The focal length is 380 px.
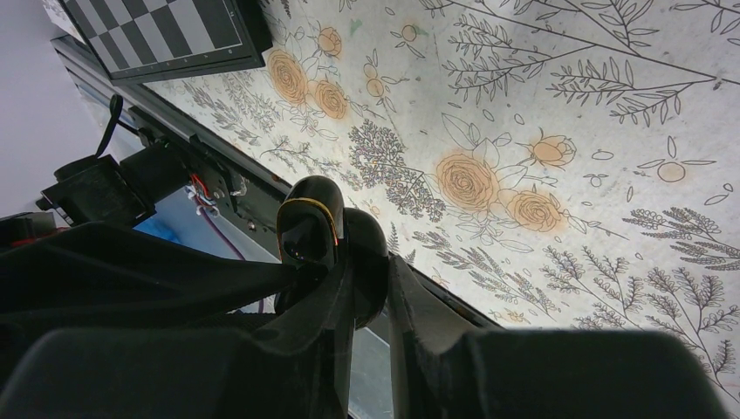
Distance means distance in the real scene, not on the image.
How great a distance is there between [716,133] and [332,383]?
0.525ft

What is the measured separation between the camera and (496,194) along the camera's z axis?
0.215 metres

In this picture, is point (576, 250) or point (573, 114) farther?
point (576, 250)

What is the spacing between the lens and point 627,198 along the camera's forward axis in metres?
0.170

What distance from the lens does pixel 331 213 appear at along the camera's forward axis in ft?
0.448

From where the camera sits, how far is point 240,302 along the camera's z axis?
0.124 meters

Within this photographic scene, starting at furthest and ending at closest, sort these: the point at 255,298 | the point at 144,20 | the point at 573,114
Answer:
1. the point at 144,20
2. the point at 573,114
3. the point at 255,298

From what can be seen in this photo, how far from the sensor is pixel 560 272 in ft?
0.718

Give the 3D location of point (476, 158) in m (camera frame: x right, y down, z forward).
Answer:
(0.057, -0.031, 0.209)

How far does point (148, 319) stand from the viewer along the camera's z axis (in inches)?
4.28

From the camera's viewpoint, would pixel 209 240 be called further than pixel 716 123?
Yes

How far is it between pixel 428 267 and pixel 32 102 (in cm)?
68.3

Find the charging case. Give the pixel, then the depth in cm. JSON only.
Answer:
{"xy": [315, 230], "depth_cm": 13.5}

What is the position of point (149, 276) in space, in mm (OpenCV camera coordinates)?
(-75, 21, 126)

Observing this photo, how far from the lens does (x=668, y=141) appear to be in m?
0.147

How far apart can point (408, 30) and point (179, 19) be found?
0.615 ft

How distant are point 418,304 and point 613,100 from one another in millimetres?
124

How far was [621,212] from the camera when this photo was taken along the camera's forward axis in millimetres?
175
